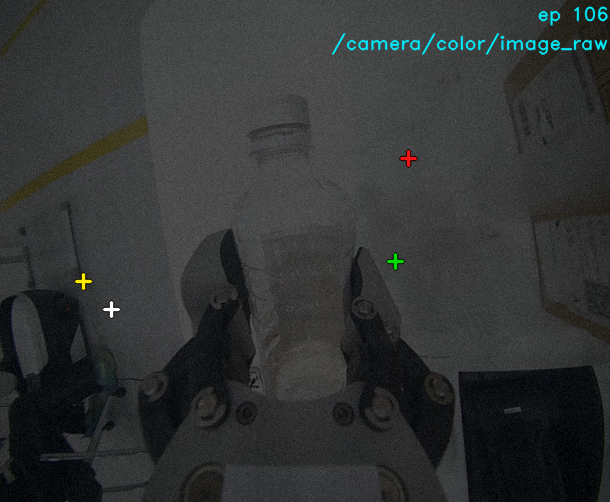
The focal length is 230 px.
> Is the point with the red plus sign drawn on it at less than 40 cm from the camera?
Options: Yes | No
Yes
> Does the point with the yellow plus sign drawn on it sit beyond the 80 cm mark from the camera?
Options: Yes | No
Yes
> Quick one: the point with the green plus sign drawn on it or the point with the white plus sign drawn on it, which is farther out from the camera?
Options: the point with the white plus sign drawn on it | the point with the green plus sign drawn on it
the point with the white plus sign drawn on it
